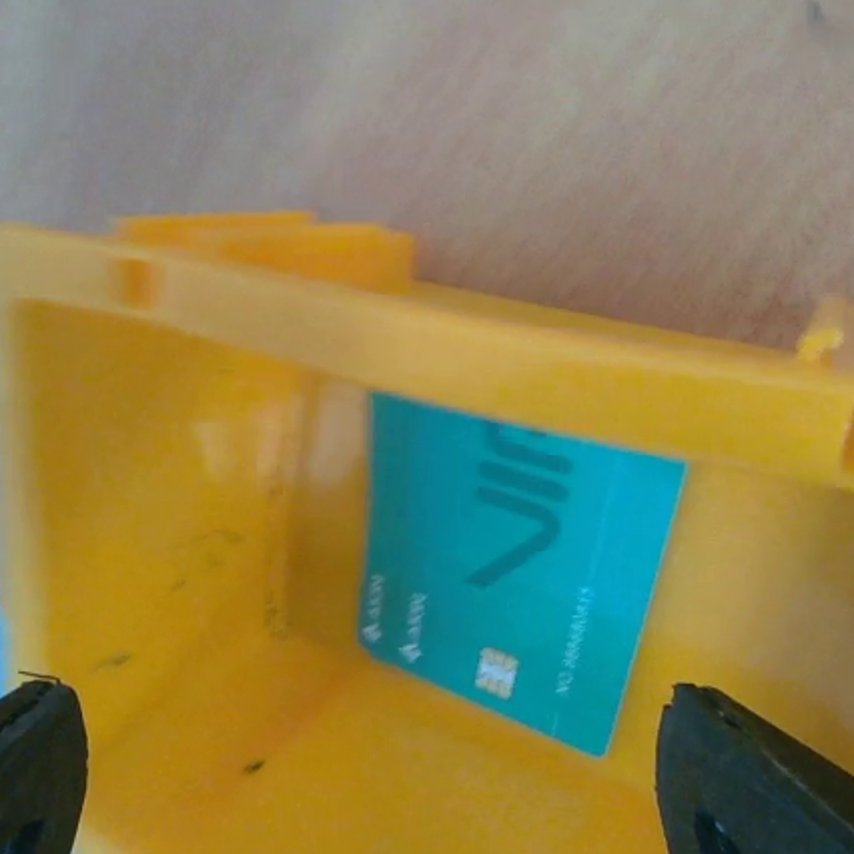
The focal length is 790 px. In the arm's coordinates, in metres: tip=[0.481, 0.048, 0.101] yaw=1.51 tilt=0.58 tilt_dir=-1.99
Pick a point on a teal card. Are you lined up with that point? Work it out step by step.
Teal card: at (516, 540)
Where the gripper would land: (577, 528)
Gap right in the image ≈ -0.013 m
Gap up in the image ≈ -0.005 m
Image right, in the arm's axes = (cos(yaw), sin(yaw)) = (cos(1.51), sin(1.51)) = (0.061, 0.998)
Image up, in the arm's axes = (-sin(yaw), cos(yaw)) = (-0.998, 0.061)
Move = gap right × image right + gap up × image up = -0.013 × (0.061, 0.998) + (-0.005) × (-0.998, 0.061) = (0.004, -0.013) m
Goal = tip + move = (0.481, 0.048) + (0.004, -0.013) = (0.485, 0.035) m
Distance to move = √(0.004² + (-0.013)²) = 0.014 m
Lined up (within 0.02 m)? 0.014 < 0.02, so yes
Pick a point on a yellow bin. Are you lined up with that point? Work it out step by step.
Yellow bin: at (287, 784)
Where the gripper would land: (577, 528)
Gap right in the image ≈ -0.044 m
Gap up in the image ≈ -0.053 m
Image right, in the arm's axes = (cos(yaw), sin(yaw)) = (cos(1.51), sin(1.51)) = (0.061, 0.998)
Image up, in the arm's axes = (-sin(yaw), cos(yaw)) = (-0.998, 0.061)
Move = gap right × image right + gap up × image up = -0.044 × (0.061, 0.998) + (-0.053) × (-0.998, 0.061) = (0.050, -0.047) m
Goal = tip + move = (0.481, 0.048) + (0.050, -0.047) = (0.531, 0.001) m
Distance to move = √(0.050² + (-0.047)²) = 0.069 m
Lined up (within 0.02 m)? 0.069 ≥ 0.02, so no
